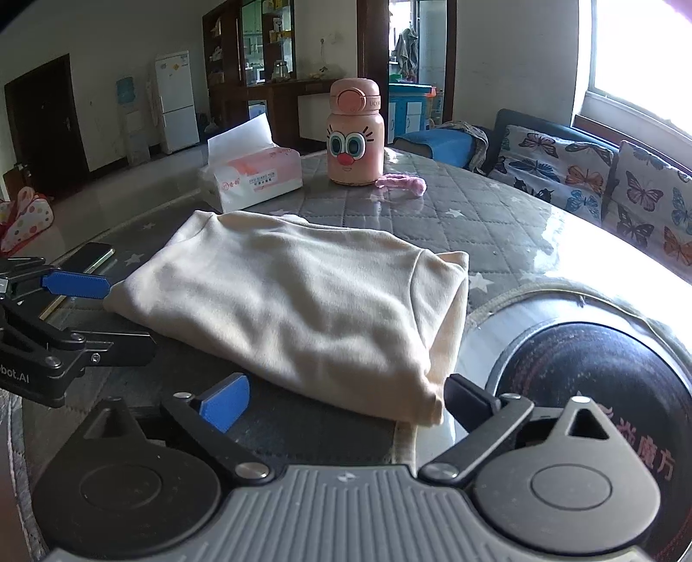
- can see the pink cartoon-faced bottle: yes
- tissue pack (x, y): (253, 177)
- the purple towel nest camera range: purple towel nest not visible
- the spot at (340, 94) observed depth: 35.9 cm
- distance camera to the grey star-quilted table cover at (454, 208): 38.9 cm
